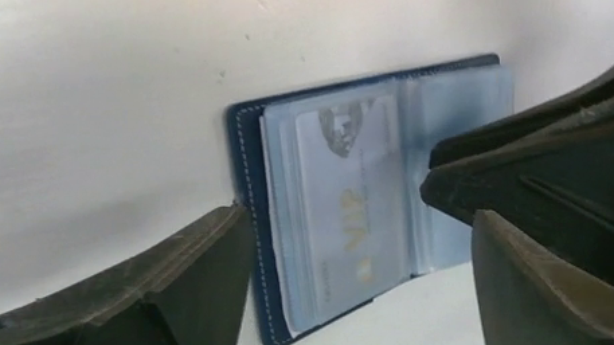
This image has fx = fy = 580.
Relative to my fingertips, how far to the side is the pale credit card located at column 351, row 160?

Left: 0.3 inches.

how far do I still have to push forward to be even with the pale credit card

2.9 inches.

